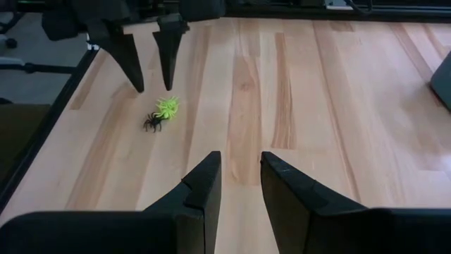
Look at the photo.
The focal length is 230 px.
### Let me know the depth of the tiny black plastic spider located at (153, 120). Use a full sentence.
The distance between the lens and the tiny black plastic spider located at (153, 120) is 30.2 centimetres.

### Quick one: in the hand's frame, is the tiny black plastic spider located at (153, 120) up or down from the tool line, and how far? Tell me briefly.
Shift 4.3 centimetres down.

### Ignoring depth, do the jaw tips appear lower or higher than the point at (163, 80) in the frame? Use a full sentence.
The jaw tips are lower in the frame.

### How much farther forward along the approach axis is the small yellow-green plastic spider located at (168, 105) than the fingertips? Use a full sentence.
For the fingertips to be even with the small yellow-green plastic spider located at (168, 105), the arm must advance 20.9 centimetres.

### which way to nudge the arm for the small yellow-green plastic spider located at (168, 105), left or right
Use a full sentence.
Measured against the claw, the small yellow-green plastic spider located at (168, 105) lies left.

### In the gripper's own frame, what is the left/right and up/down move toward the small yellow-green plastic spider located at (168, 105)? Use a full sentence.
It's 8.8 centimetres to the left and 2.9 centimetres down in the gripper's frame.

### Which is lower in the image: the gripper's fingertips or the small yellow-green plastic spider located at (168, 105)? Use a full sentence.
In the image, the gripper's fingertips appear lower than the small yellow-green plastic spider located at (168, 105).

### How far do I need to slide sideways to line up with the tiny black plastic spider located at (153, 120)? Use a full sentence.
The lateral offset of the tiny black plastic spider located at (153, 120) from the gripper fingertips is 10.3 centimetres to the left.

